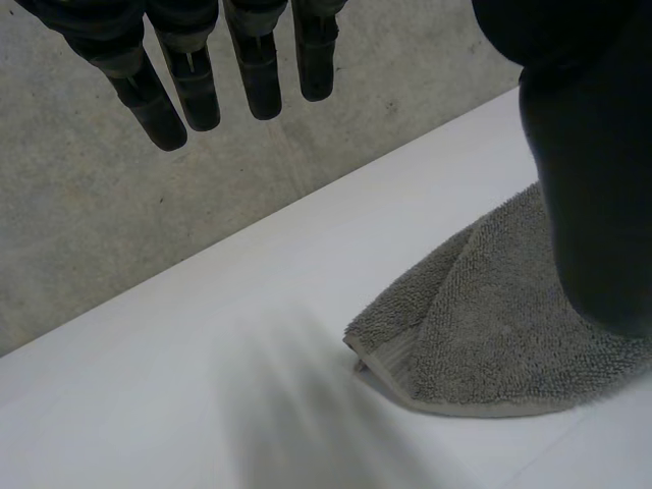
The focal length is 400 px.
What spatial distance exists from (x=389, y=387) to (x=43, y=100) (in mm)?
545

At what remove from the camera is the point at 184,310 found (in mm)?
487

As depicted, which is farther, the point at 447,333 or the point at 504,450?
the point at 447,333

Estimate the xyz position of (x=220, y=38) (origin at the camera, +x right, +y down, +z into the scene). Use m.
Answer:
(-0.152, -0.299, 0.566)

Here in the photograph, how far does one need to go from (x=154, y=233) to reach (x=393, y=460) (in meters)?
0.499

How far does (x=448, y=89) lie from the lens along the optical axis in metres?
0.743

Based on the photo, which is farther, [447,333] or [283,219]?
[283,219]

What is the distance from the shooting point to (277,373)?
1.116 feet

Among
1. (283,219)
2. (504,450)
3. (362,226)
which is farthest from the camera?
(283,219)

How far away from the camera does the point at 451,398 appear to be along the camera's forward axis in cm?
26.1

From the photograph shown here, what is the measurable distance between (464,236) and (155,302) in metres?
0.410

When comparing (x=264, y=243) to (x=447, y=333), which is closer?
(x=447, y=333)

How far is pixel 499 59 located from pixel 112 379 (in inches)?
32.76

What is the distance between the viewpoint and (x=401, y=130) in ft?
2.392

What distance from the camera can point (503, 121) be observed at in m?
0.651

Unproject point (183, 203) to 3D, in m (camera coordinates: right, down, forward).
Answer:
(-0.219, -0.069, 0.612)

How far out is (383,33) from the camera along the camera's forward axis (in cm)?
66.2

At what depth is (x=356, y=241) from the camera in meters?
0.483

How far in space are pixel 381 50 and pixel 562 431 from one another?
2.048 ft

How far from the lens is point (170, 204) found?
0.604 meters

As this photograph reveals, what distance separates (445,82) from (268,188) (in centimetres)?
38.7

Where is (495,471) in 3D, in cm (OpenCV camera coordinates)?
(9.3, 12.3, 21.8)

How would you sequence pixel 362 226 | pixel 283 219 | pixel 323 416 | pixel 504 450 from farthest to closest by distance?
pixel 283 219 > pixel 362 226 > pixel 323 416 > pixel 504 450
